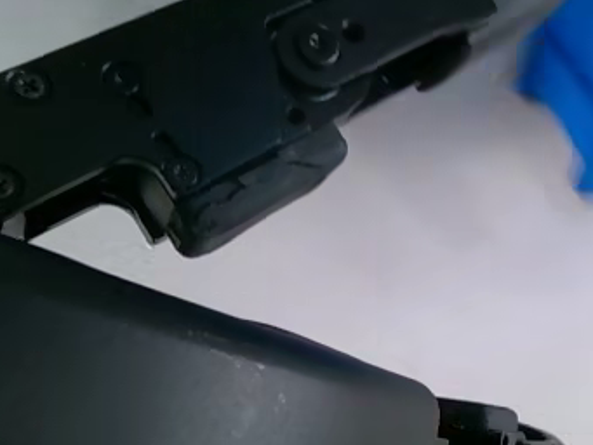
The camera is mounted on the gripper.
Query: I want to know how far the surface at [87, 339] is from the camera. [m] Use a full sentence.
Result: The surface at [87, 339] has a depth from the camera of 0.06 meters.
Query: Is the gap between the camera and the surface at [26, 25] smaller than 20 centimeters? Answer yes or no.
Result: no
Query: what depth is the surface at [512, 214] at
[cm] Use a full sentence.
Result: The surface at [512, 214] is at a depth of 35 centimeters.
